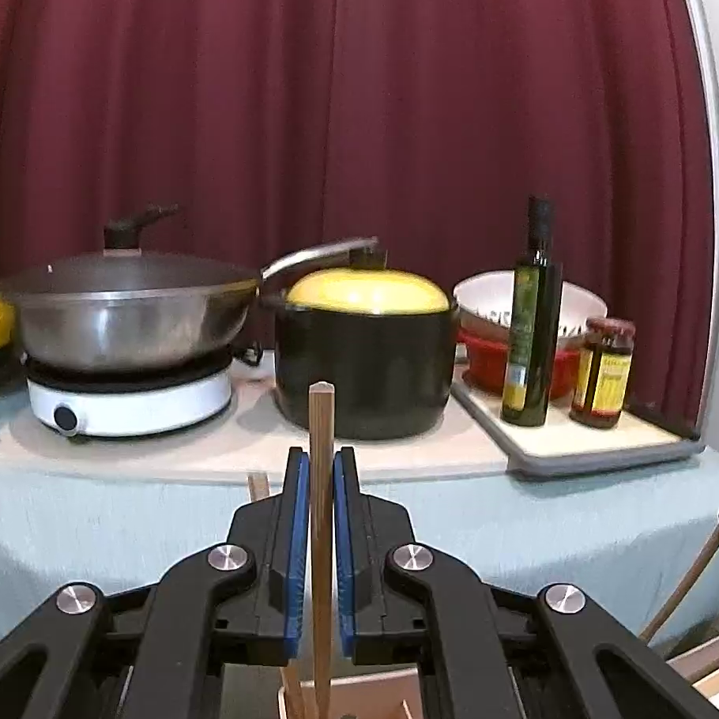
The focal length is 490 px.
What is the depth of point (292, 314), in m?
0.522
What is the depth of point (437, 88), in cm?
79.2
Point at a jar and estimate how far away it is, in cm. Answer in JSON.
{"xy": [608, 344], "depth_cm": 50.4}
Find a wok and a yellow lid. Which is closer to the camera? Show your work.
Wok: pixel (126, 308), depth ≈ 42.2 cm
Yellow lid: pixel (354, 291), depth ≈ 51.3 cm
Depths: 42.2 < 51.3
Closer to the camera: wok
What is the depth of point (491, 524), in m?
0.420
